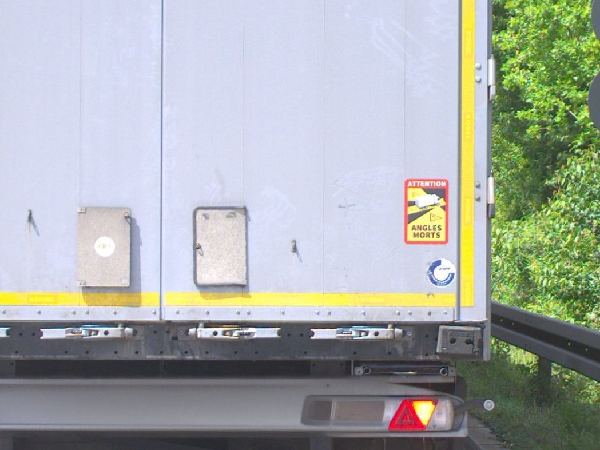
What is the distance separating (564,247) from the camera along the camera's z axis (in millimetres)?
28406

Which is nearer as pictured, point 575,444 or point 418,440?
point 418,440

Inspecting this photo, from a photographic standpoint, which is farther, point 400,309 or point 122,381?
point 122,381

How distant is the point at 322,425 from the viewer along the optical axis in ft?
25.6

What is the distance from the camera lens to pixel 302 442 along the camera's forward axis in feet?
27.2

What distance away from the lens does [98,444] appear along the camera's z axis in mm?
8167

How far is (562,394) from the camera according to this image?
1482 centimetres

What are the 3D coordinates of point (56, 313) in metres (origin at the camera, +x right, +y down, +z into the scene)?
(-0.92, 0.33, 7.45)

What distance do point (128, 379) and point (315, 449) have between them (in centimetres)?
342

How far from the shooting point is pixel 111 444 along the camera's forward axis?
828 cm

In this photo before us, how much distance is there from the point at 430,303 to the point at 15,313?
5.18 feet

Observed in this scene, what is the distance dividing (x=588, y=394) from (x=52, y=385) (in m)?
6.73

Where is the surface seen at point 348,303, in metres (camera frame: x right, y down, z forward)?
(0.18, 0.30, 7.47)

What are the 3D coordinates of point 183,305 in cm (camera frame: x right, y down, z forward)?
(-44, 30, 746)

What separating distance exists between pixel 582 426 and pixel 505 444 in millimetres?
793

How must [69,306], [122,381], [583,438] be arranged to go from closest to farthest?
[69,306] < [122,381] < [583,438]

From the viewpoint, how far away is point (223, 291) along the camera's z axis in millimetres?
7728

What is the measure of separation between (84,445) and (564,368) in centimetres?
719

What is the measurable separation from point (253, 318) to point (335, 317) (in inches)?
12.4

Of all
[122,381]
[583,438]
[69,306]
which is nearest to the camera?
[69,306]

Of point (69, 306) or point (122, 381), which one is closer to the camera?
point (69, 306)

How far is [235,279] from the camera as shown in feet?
25.5

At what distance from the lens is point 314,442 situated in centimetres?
839
